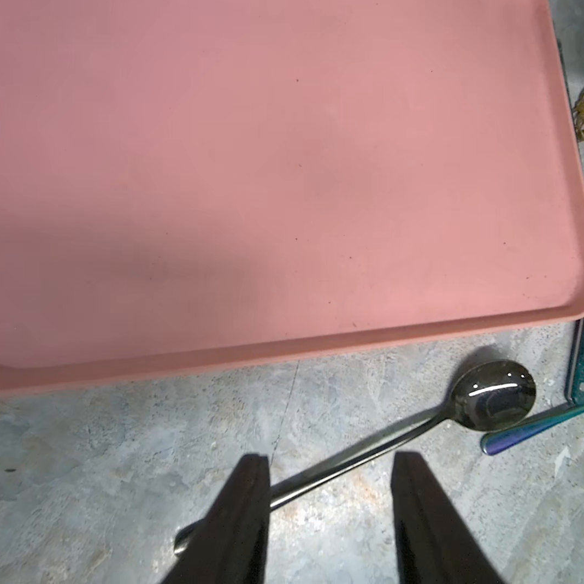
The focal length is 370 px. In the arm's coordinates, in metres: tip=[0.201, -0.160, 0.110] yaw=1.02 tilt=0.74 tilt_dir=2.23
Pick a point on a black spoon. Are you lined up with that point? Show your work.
Black spoon: at (492, 393)
Spot straight below the gripper: (271, 406)
Gap right in the image: about 0.126 m
Gap up in the image: about 0.002 m
Image right, in the arm's axes = (cos(yaw), sin(yaw)) = (cos(1.02), sin(1.02)) = (0.523, 0.852)
Image up, in the arm's axes = (-sin(yaw), cos(yaw)) = (-0.852, 0.523)
Move = gap right * image right + gap up * image up = 0.126 * (0.523, 0.852) + 0.002 * (-0.852, 0.523) = (0.064, 0.108) m
Target = tip + move = (0.201, -0.160) + (0.064, 0.108) = (0.265, -0.052) m
Distance to move = sqrt(0.064^2 + 0.108^2) = 0.126 m
Lined up (within 0.02 m)? 0.126 >= 0.02, so no
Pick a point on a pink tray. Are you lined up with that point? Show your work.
Pink tray: at (211, 156)
Spot straight below the gripper: (271, 406)
Gap right in the image: about -0.037 m
Gap up in the image: about 0.124 m
Image right, in the arm's axes = (cos(yaw), sin(yaw)) = (cos(1.02), sin(1.02)) = (0.523, 0.852)
Image up, in the arm's axes = (-sin(yaw), cos(yaw)) = (-0.852, 0.523)
Move = gap right * image right + gap up * image up = -0.037 * (0.523, 0.852) + 0.124 * (-0.852, 0.523) = (-0.125, 0.033) m
Target = tip + move = (0.201, -0.160) + (-0.125, 0.033) = (0.076, -0.127) m
Distance to move = sqrt((-0.125)^2 + 0.033^2) = 0.129 m
Lined up (within 0.02 m)? 0.129 >= 0.02, so no
